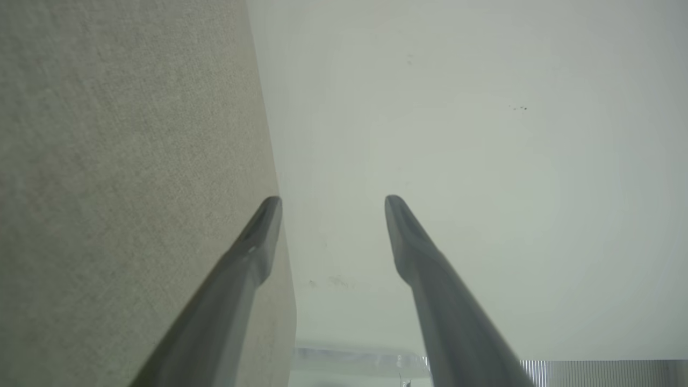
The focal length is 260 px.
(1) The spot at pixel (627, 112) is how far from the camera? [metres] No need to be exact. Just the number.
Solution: 0.57
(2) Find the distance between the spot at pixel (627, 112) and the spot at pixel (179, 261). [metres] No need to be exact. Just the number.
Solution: 0.89
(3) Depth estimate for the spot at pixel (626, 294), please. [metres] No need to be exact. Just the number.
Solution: 0.94
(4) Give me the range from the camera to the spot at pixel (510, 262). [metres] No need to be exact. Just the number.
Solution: 0.86
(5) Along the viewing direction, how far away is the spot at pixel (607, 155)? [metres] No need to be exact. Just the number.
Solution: 0.63
